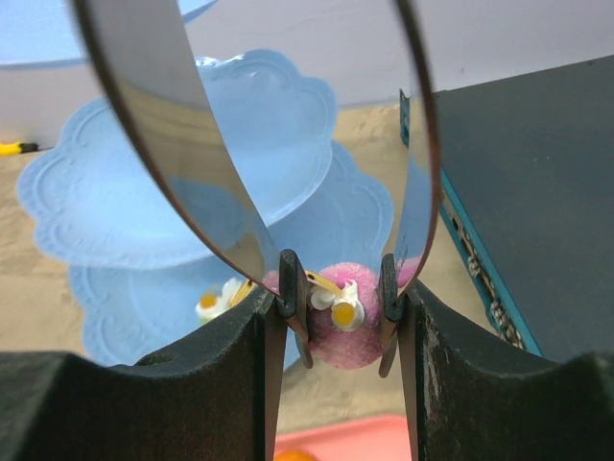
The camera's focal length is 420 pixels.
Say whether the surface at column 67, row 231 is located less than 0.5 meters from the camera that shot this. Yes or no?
Yes
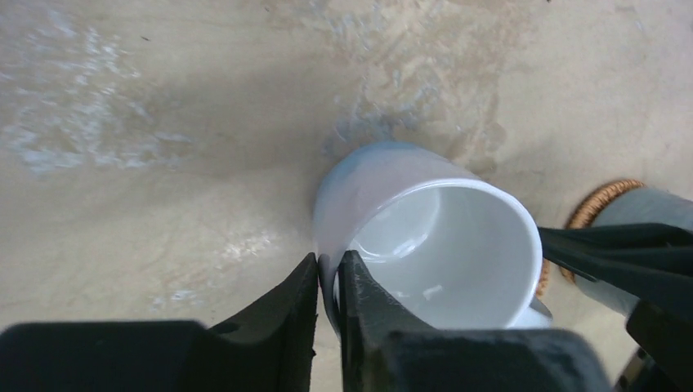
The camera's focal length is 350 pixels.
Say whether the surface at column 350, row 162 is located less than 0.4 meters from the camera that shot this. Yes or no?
Yes
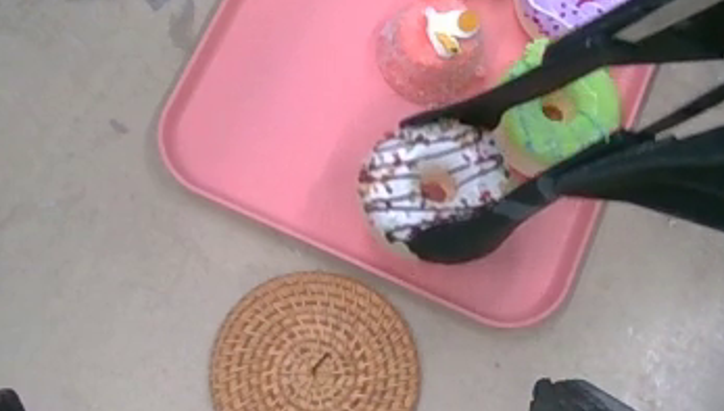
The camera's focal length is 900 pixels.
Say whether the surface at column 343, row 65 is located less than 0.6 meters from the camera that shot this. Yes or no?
Yes
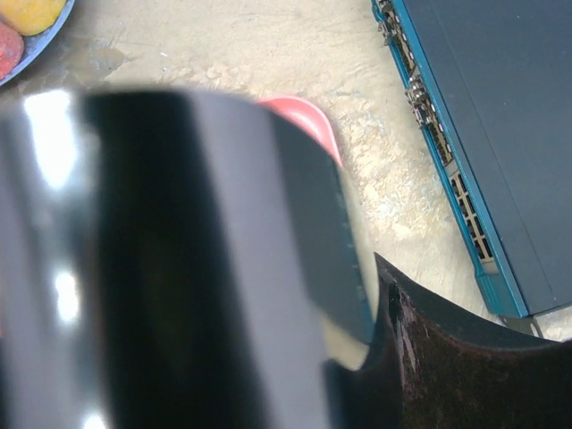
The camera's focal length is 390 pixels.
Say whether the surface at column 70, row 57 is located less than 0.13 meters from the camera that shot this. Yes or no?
No
